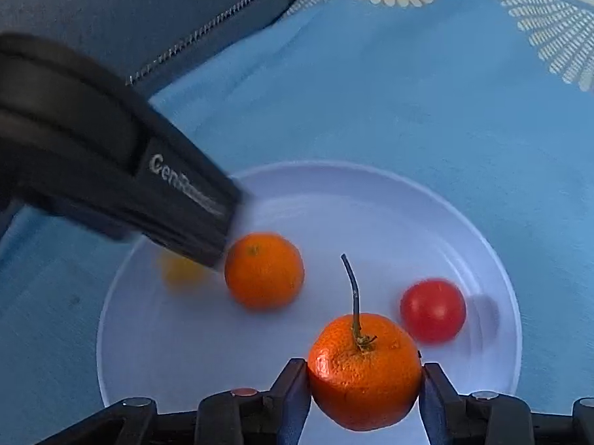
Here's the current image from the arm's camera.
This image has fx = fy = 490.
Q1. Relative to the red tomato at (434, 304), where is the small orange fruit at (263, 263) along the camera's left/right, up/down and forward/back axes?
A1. left 7.8 cm; up 1.9 cm; forward 0.4 cm

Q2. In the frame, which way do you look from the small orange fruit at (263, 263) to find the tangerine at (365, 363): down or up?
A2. down

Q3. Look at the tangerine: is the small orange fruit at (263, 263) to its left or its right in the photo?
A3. left

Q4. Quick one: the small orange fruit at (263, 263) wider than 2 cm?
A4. yes

